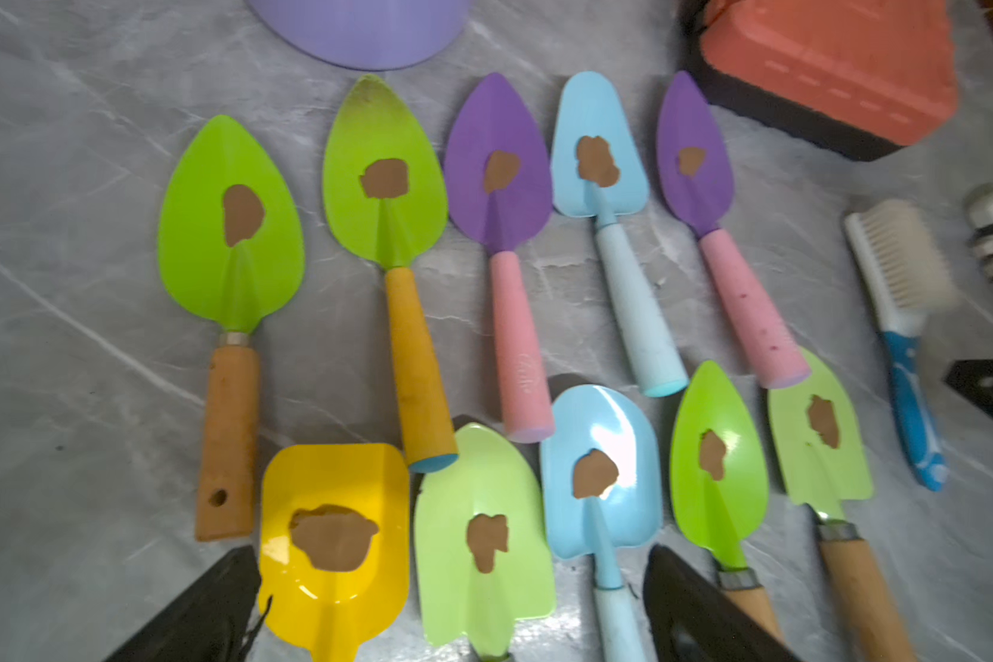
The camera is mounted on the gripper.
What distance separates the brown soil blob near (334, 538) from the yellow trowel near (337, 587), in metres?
Around 0.022 m.
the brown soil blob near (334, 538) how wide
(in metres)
That'd be about 0.040 m.
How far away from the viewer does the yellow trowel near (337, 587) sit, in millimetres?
193 mm, roughly.
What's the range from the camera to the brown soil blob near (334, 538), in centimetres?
About 19.3 cm.
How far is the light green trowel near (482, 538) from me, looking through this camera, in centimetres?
I'd say 21.3 cm.
